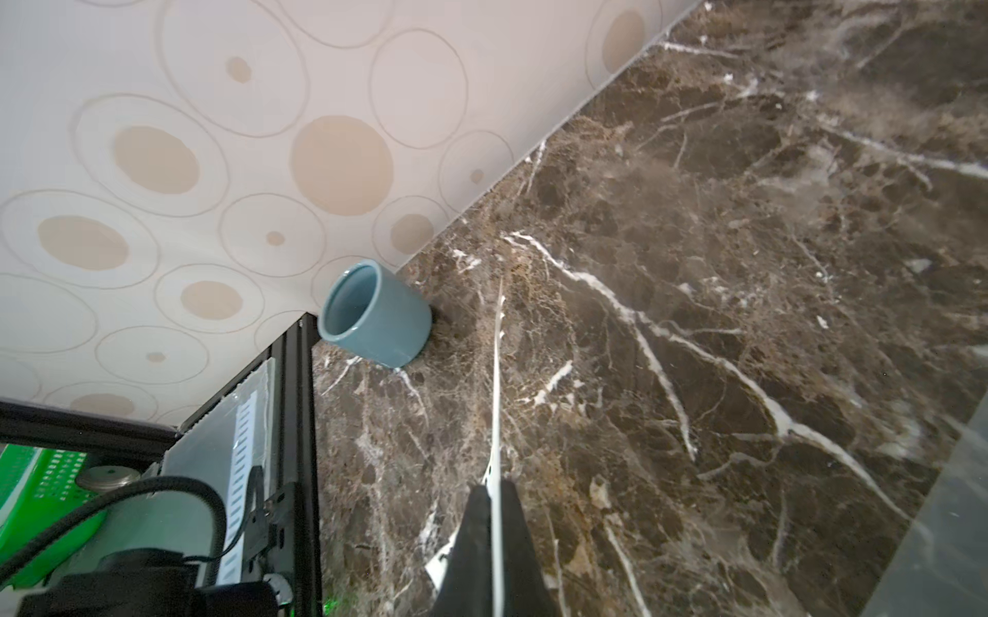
Determine the physical width of the teal cup @ (375, 318). (in cm)
=> ~7.0 cm
How far away from the viewer does the teal cup @ (375, 318) sit, in cm?
=> ~28.1 cm
How far does the teal cup @ (375, 318) extend at its longest, in cm?
=> ~10.0 cm
